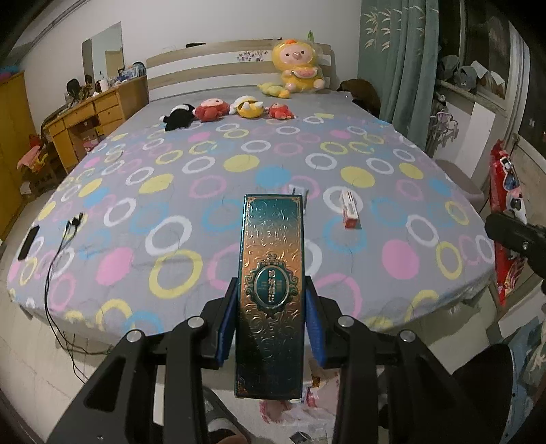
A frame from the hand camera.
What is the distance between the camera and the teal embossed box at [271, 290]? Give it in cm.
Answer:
Around 10.4 cm
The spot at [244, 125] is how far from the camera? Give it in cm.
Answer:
Around 86.7 cm
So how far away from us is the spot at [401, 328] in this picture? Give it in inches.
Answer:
Around 12.6 in
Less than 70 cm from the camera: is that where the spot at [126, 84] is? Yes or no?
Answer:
No
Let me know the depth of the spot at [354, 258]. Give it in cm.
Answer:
Around 37.5 cm
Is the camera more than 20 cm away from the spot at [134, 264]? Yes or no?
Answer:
Yes
